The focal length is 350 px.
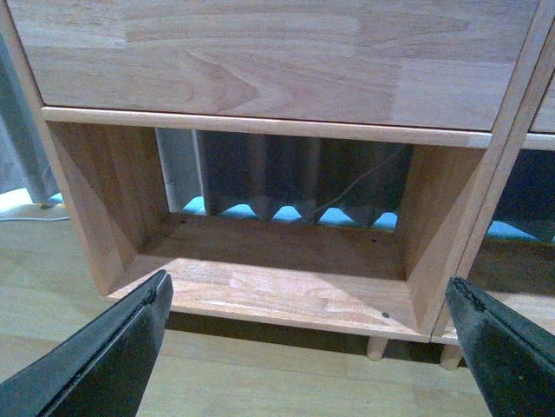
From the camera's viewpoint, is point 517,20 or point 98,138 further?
point 98,138

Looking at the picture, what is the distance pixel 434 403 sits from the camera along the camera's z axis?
1.983 feet

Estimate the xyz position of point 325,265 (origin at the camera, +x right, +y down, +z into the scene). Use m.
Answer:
(0.099, 0.106, 0.705)

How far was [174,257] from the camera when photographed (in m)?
0.71

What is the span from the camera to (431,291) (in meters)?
0.52

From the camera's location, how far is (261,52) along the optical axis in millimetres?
367

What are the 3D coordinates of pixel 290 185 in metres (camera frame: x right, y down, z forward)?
(0.033, -0.070, 0.868)

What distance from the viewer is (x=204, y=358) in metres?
0.67

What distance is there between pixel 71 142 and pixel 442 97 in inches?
18.99

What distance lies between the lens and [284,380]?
638mm

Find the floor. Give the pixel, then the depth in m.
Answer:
(259, 373), 0.649 m

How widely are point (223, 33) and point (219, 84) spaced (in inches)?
2.08

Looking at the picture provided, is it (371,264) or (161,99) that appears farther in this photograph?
(371,264)

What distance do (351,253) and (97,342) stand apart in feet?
2.31

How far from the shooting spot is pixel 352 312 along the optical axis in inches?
23.26

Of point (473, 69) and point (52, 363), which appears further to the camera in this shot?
point (473, 69)

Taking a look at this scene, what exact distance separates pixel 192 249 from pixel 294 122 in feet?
1.44

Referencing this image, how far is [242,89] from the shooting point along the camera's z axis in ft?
1.28
